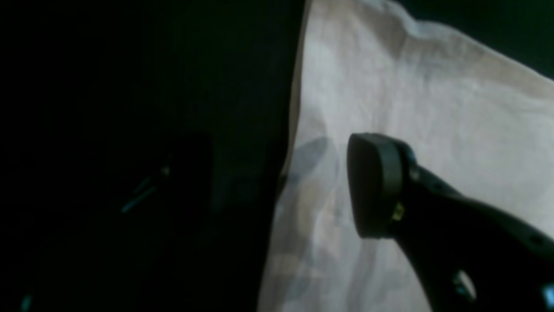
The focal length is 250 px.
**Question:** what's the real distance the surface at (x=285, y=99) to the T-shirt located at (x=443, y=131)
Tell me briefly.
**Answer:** Just about 94 mm.

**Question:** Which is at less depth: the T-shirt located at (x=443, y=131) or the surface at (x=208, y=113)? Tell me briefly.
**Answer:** The surface at (x=208, y=113), it seems.

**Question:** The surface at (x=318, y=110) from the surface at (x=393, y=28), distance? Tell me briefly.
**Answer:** Somewhere around 59 mm.

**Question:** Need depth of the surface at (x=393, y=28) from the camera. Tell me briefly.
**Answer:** Depth: 126 mm.

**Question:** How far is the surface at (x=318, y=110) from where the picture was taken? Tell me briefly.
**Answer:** Roughly 122 mm.

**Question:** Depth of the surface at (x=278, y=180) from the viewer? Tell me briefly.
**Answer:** The surface at (x=278, y=180) sits about 122 mm away.

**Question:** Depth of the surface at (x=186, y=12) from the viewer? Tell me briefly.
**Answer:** The camera is 106 mm from the surface at (x=186, y=12).

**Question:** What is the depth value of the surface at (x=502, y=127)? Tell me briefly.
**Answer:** Roughly 146 mm.

